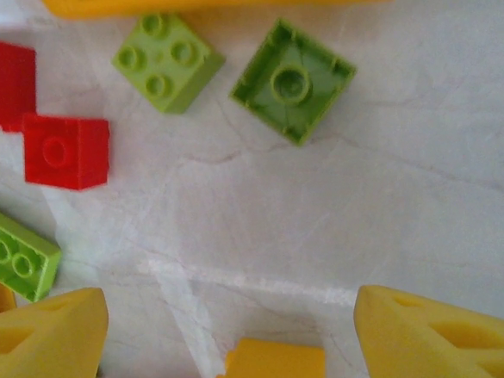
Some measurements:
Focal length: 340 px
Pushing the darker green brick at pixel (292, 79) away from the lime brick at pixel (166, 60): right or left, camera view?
right

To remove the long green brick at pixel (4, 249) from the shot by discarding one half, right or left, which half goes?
left

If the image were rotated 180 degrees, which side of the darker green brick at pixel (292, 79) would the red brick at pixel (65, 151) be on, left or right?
right

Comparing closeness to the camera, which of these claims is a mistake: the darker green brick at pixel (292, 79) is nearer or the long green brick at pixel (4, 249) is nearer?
the long green brick is nearer

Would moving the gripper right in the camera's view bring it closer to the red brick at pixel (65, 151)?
no

